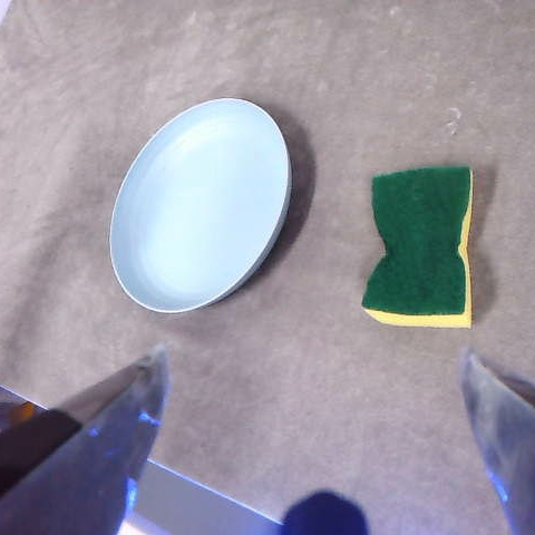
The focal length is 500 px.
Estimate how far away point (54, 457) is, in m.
0.067
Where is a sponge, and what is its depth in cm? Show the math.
Location: (421, 246)
Opposite edges: (417, 325), (418, 168)
Size in the image = √((418 − 417)² + (325 − 168)²) = 157 px
True size ≈ 10.4 cm
Depth = focal length × true size / size in the image = 500 × 10.4 / 157 = 33.1 cm
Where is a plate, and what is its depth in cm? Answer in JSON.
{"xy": [202, 203], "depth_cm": 46.7}
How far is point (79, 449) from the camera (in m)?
0.073
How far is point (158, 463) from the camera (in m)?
0.411
